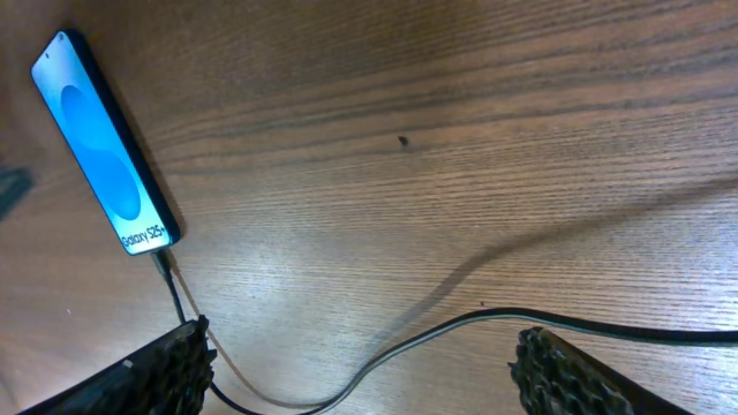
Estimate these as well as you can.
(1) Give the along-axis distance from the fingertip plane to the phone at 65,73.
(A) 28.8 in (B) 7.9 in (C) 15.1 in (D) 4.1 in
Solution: B
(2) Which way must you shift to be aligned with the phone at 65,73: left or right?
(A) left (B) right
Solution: A
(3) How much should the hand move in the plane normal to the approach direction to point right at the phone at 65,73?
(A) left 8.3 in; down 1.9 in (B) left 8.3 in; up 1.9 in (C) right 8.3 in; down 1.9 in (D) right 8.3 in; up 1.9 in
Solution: B
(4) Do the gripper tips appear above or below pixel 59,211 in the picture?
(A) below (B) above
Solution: A
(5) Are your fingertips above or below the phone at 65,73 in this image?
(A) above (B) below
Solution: B
